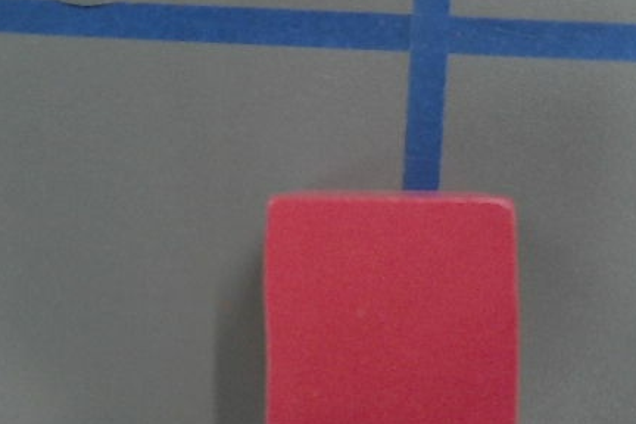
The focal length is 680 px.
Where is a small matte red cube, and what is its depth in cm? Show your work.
Position in the image: (392, 289)
Opposite edges: (267, 323), (516, 323)
Size in pixels = 516 - 267 = 249 px
Real size ~ 5.0 cm
Distance from the camera = focal length * real size / size in pixels = 680 * 5.0 / 249 = 13.7 cm
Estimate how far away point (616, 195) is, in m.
0.181
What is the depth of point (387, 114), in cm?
18.5
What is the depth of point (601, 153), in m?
0.181
